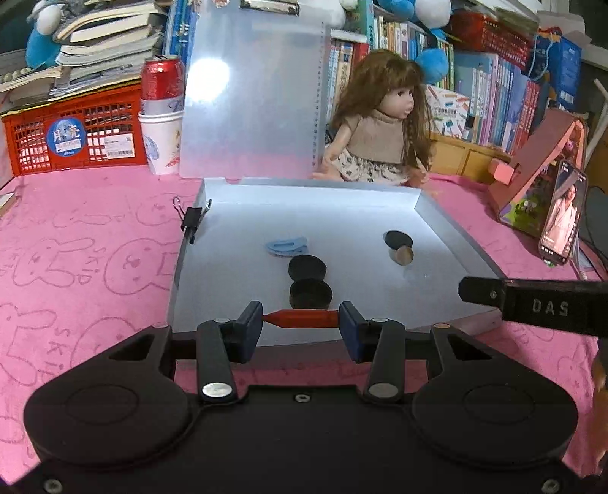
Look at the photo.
Measured from the camera, the spot at [67, 184] sits behind the blue clip at [286, 245] by 2.9in.
Between the spot at [354, 196] and the spot at [415, 143], the greater distance from the camera belongs to the spot at [415, 143].
The estimated depth of the spot at [442, 431] from the camera is 1.7in.
The spot at [262, 55] lies at roughly 14.8in from the camera.
The spot at [194, 34] sits 13.1in from the camera.
